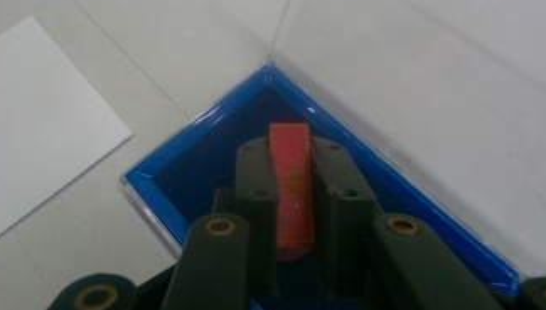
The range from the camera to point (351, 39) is 20 centimeters.
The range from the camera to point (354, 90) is 18 centimeters.
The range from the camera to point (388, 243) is 7 centimeters.
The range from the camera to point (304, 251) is 9 centimeters.
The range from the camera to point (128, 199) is 16 centimeters.
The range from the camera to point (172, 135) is 16 centimeters.
